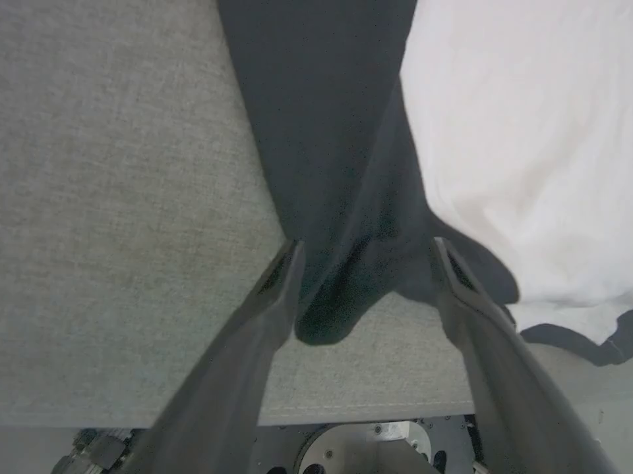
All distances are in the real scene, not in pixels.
> how far apart point column 432, row 63 and point column 3, row 338
212 millimeters.
> Of the two, point column 536, row 183 and point column 3, row 338, which one is farther back?
Point column 536, row 183.
> which of point column 432, row 63 and point column 144, row 58 does the camera see from farther away
Point column 432, row 63.
> Is the camera more than 300 millimeters away from point column 443, row 176? Reply YES or NO.
NO.
> Depth reading at point column 448, row 187?
161 millimeters.
> What's the depth of point column 315, row 145 in this frame?
143 millimeters.
> Between point column 536, row 183 and point column 144, row 58, how far is it?
205 millimeters.
